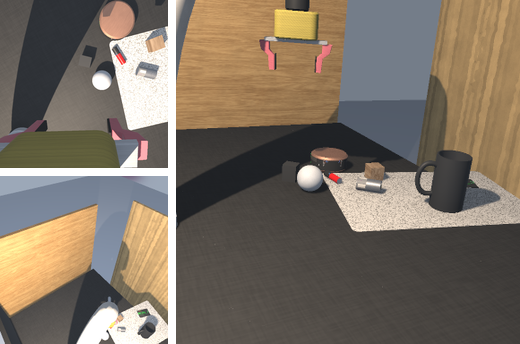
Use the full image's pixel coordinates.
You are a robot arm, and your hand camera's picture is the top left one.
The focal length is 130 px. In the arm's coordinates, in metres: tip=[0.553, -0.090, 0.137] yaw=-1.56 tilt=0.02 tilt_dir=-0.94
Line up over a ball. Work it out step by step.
Ball: pixel (102, 80)
Going straight down, the gripper lands at: (88, 85)
Offset right in the picture: about 0.037 m
Offset up in the picture: about 0.023 m
Picture right, in the arm's axes = (cos(yaw), sin(yaw)) = (cos(-1.56), sin(-1.56)) = (0.011, -1.000)
Picture up, in the arm's axes = (-sin(yaw), cos(yaw)) = (1.000, 0.011)
Move = offset right * picture right + offset up * picture up = 0.037 * (0.011, -1.000) + 0.023 * (1.000, 0.011) = (0.023, -0.037) m
Goal = tip + move = (0.553, -0.090) + (0.023, -0.037) = (0.576, -0.127) m
Length of the move = sqrt(0.023^2 + (-0.037)^2) = 0.044 m
Lined up before moving (within 0.02 m)? 0.044 >= 0.02, so no
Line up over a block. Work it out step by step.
Block: pixel (85, 61)
Going straight down, the gripper lands at: (88, 85)
Offset right in the picture: about -0.002 m
Offset up in the picture: about 0.069 m
Picture right, in the arm's axes = (cos(yaw), sin(yaw)) = (cos(-1.56), sin(-1.56)) = (0.011, -1.000)
Picture up, in the arm's axes = (-sin(yaw), cos(yaw)) = (1.000, 0.011)
Move = offset right * picture right + offset up * picture up = -0.002 * (0.011, -1.000) + 0.069 * (1.000, 0.011) = (0.069, 0.003) m
Goal = tip + move = (0.553, -0.090) + (0.069, 0.003) = (0.622, -0.087) m
Length of the move = sqrt(0.069^2 + 0.003^2) = 0.069 m
Lined up before moving (within 0.02 m)? 0.069 >= 0.02, so no
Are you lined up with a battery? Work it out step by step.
Battery: pixel (118, 55)
Going straight down, the gripper lands at: (88, 85)
Offset right in the picture: about 0.085 m
Offset up in the picture: about 0.081 m
Picture right, in the arm's axes = (cos(yaw), sin(yaw)) = (cos(-1.56), sin(-1.56)) = (0.011, -1.000)
Picture up, in the arm's axes = (-sin(yaw), cos(yaw)) = (1.000, 0.011)
Move = offset right * picture right + offset up * picture up = 0.085 * (0.011, -1.000) + 0.081 * (1.000, 0.011) = (0.082, -0.084) m
Goal = tip + move = (0.553, -0.090) + (0.082, -0.084) = (0.635, -0.174) m
Length of the move = sqrt(0.082^2 + (-0.084)^2) = 0.117 m
Lined up (within 0.02 m)? 0.117 >= 0.02, so no
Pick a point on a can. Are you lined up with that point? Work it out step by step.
Can: pixel (116, 20)
Going straight down, the gripper lands at: (88, 85)
Offset right in the picture: about 0.076 m
Offset up in the picture: about 0.161 m
Picture right, in the arm's axes = (cos(yaw), sin(yaw)) = (cos(-1.56), sin(-1.56)) = (0.011, -1.000)
Picture up, in the arm's axes = (-sin(yaw), cos(yaw)) = (1.000, 0.011)
Move = offset right * picture right + offset up * picture up = 0.076 * (0.011, -1.000) + 0.161 * (1.000, 0.011) = (0.162, -0.074) m
Goal = tip + move = (0.553, -0.090) + (0.162, -0.074) = (0.715, -0.164) m
Length of the move = sqrt(0.162^2 + (-0.074)^2) = 0.178 m
Lined up (within 0.02 m)? 0.178 >= 0.02, so no
